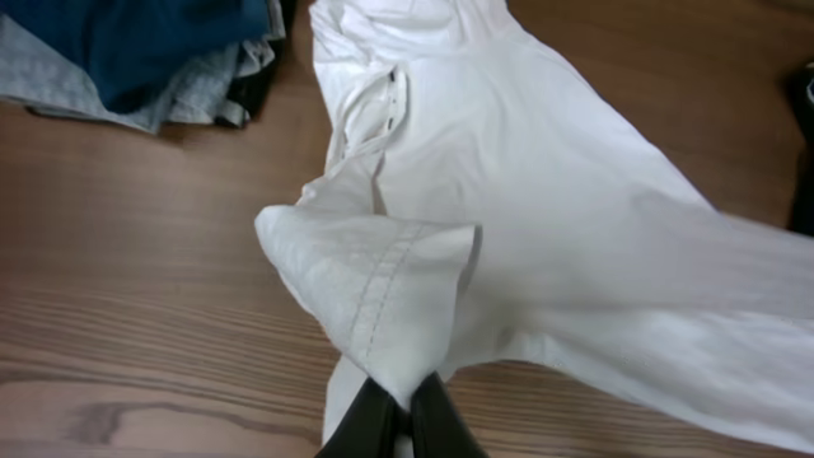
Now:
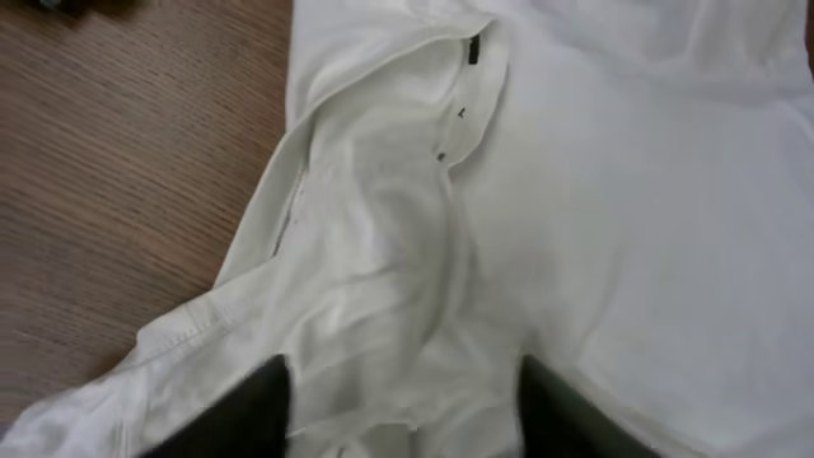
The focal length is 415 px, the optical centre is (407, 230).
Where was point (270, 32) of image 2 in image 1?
[307, 107]
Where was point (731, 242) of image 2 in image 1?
[525, 122]
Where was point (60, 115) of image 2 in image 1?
[249, 161]
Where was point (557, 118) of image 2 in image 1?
[426, 99]
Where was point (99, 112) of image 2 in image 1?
[261, 155]
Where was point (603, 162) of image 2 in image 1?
[452, 109]
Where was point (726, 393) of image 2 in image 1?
[549, 188]
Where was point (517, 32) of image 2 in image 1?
[398, 72]
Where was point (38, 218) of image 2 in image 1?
[253, 198]
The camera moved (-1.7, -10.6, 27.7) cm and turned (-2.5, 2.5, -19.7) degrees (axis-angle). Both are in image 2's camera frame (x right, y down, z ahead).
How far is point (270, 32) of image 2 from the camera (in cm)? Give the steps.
In image 1: (307, 107)
Lens distortion: small
Without the rotation = (307, 107) rotated by (2.5, -2.5, 19.7) degrees = (338, 56)
Disparity in x = 338 - 270 = 68 px
Pixels from centre = 338 - 407 = -69 px
Depth = (focal length × move right - pixels from centre × move ahead) / disparity = (415 × (-1.7) - (-69) × 27.7) / 68 = (-705.5 - (-1911.3)) / 68 = 1205.8 / 68 = 17.7 cm
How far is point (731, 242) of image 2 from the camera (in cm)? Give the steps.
In image 1: (525, 122)
Lens distortion: small
Without the rotation = (525, 122) rotated by (2.5, -2.5, 19.7) degrees = (539, 148)
Disparity in x = 539 - 731 = -192 px
Pixels from centre = 539 - 407 = 132 px
Depth = (focal length × move right - pixels from centre × move ahead) / disparity = (415 × (-1.7) - 132 × 27.7) / (-192) = (-705.5 - 3656.4) / (-192) = -4361.9 / (-192) = 22.7 cm
